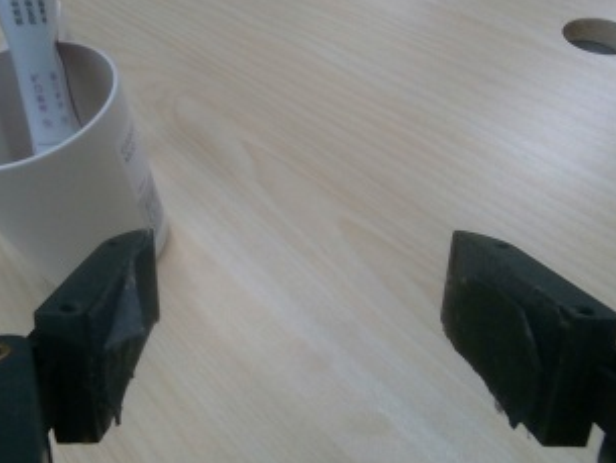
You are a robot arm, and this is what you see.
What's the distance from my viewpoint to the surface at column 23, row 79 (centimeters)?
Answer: Estimated at 15.2 centimetres.
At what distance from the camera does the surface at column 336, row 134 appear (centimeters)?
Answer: About 27.6 centimetres from the camera.
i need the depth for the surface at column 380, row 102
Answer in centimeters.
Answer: The camera is 29.4 centimetres from the surface at column 380, row 102.
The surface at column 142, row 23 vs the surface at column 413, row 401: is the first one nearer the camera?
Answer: No
